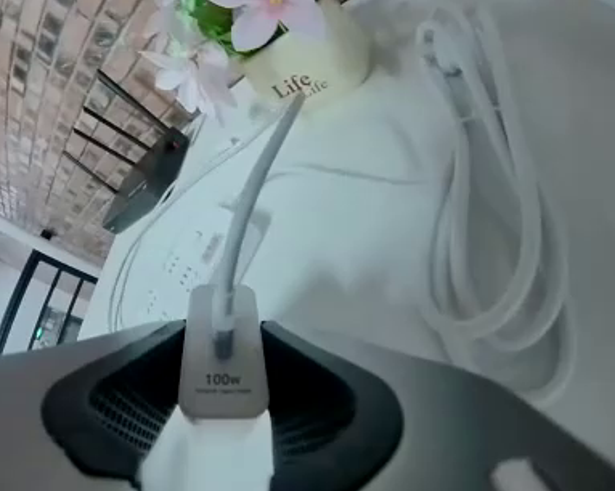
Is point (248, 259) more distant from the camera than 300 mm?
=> No.
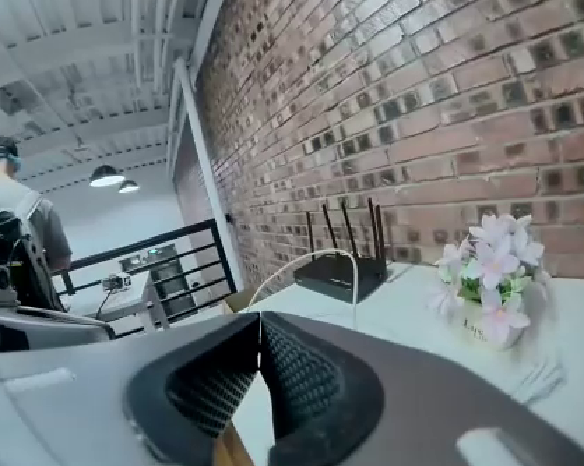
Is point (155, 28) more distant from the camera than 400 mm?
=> Yes.
